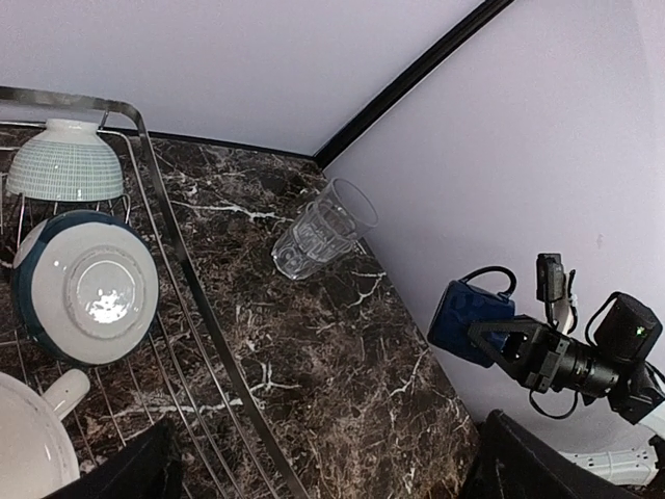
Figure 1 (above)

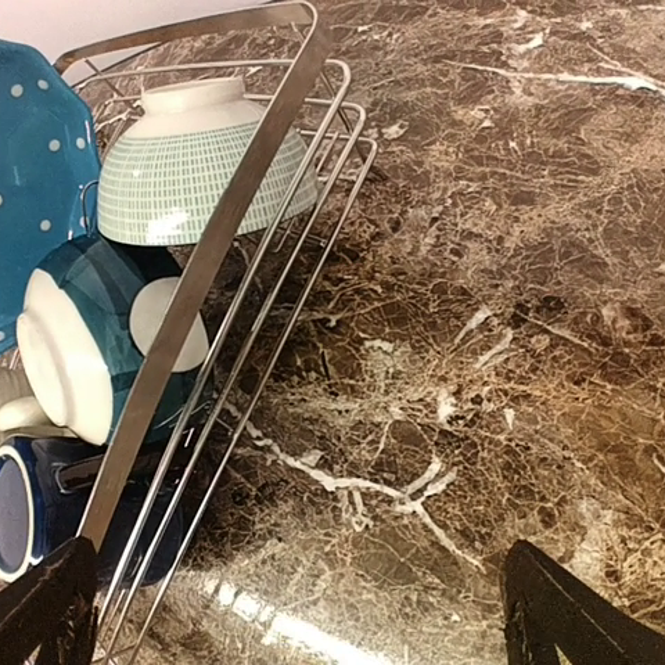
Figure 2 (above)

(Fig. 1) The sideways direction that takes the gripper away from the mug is right.
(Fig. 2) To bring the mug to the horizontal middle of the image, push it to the right.
